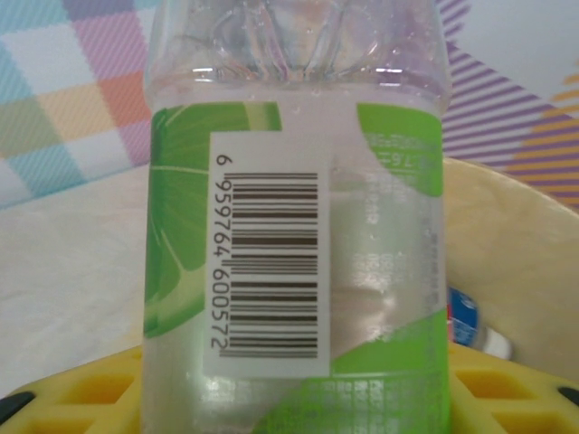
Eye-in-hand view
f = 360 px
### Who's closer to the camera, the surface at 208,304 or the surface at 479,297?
the surface at 208,304

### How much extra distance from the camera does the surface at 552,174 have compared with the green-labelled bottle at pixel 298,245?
7.6 inches

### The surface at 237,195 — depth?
2.2 inches

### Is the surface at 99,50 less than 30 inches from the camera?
yes

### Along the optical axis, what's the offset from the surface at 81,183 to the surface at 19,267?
-4.9 inches

